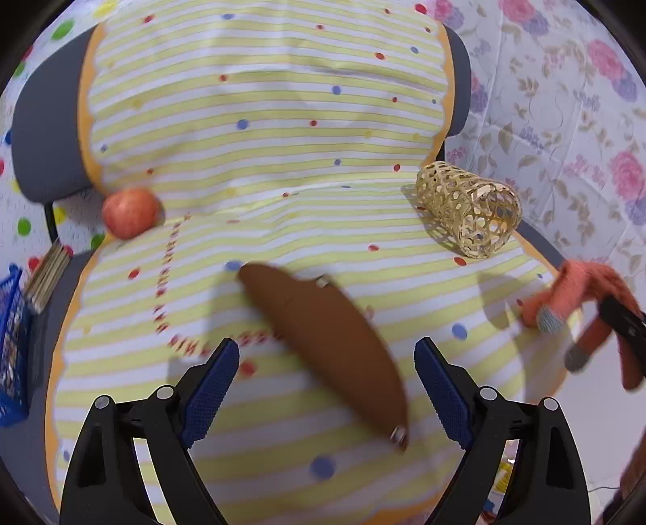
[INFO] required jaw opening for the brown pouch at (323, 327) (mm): 46
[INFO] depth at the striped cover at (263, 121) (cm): 26.6
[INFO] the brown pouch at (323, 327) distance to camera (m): 0.139
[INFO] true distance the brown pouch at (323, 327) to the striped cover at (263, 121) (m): 0.269
